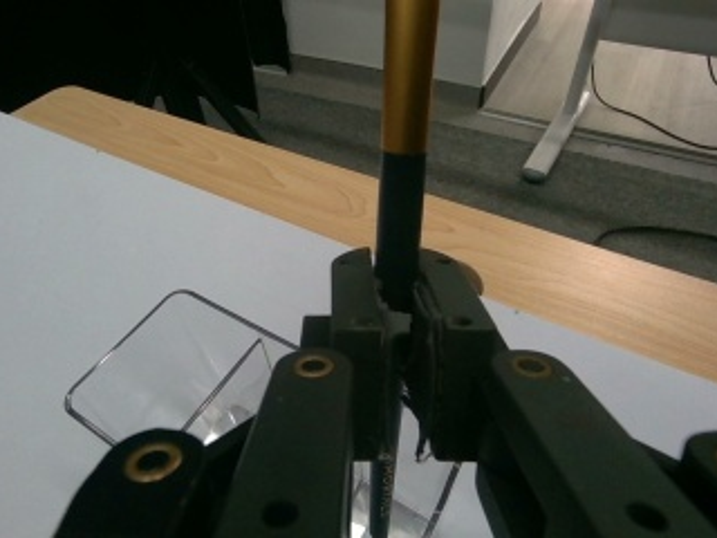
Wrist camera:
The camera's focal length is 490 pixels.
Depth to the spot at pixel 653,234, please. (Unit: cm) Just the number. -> 121.9
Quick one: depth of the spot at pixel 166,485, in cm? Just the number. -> 5.4
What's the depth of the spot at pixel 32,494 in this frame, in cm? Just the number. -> 24.4
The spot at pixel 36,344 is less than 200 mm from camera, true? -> no
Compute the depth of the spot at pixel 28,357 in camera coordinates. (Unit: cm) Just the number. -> 30.0
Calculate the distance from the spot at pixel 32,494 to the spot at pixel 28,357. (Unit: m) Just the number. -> 0.092
